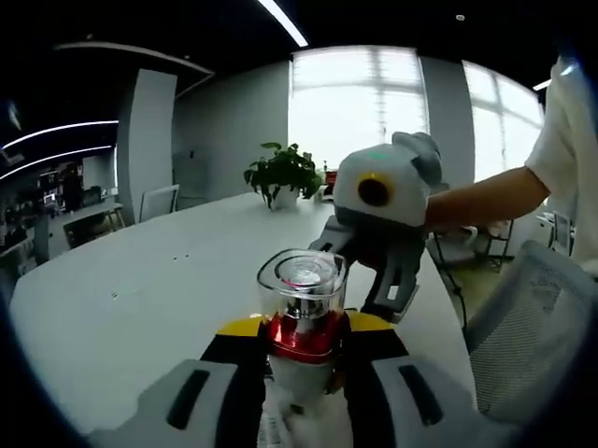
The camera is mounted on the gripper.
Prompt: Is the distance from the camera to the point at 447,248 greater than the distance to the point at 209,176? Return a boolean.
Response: false

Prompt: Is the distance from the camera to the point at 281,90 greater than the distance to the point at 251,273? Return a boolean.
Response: true

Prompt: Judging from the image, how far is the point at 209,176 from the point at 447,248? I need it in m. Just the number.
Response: 3.18

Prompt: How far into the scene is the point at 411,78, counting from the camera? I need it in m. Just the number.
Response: 1.69

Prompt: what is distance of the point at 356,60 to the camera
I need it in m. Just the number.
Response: 1.83

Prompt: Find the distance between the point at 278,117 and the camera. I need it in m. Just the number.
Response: 2.30

